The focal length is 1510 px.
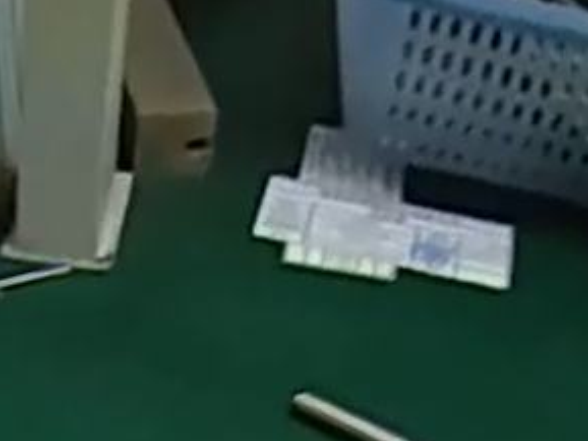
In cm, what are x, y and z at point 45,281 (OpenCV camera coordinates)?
(-8.6, 2.1, 52.5)

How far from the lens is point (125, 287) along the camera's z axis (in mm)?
528

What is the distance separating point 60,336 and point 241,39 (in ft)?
0.669

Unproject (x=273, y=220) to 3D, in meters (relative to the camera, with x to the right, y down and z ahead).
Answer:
(-0.008, 0.000, 0.570)

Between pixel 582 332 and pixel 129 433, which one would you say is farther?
pixel 582 332

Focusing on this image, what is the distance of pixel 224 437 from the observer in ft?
1.594

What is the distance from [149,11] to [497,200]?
0.159 m

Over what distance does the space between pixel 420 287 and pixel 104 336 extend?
0.119m

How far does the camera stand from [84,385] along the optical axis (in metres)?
0.506

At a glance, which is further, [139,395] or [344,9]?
[344,9]

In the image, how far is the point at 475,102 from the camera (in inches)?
22.26

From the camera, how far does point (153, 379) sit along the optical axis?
0.503 metres

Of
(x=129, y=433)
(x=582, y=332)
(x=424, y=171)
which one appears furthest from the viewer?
(x=424, y=171)

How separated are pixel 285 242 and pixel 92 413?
10.5cm

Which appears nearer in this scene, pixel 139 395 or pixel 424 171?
pixel 139 395

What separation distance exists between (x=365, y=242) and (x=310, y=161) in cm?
5.5

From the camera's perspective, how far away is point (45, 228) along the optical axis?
1.723ft

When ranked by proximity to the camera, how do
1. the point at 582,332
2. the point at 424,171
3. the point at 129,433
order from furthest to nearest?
the point at 424,171 > the point at 582,332 > the point at 129,433

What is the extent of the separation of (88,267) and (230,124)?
4.37 inches

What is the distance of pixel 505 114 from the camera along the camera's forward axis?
566mm

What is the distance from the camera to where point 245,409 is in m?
0.490

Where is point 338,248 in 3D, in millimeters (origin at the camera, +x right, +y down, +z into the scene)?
(16, 11, 561)

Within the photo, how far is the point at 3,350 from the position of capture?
51.4cm
